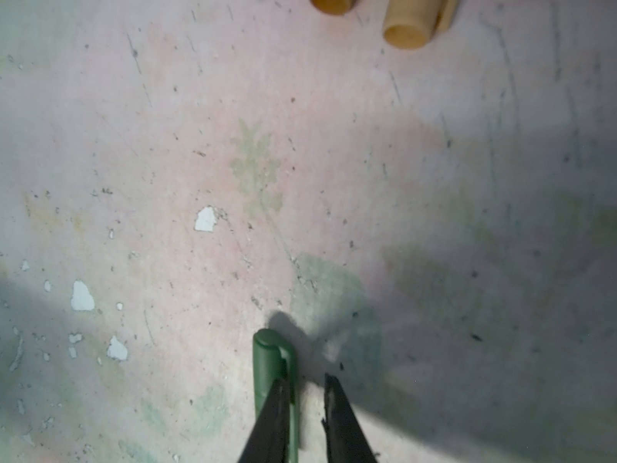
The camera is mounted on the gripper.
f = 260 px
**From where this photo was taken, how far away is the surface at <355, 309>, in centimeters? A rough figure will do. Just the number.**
9

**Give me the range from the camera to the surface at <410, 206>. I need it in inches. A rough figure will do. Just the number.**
3

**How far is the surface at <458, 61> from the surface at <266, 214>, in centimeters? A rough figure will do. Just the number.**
7

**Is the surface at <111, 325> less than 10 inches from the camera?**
yes

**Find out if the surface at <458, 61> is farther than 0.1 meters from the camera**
no

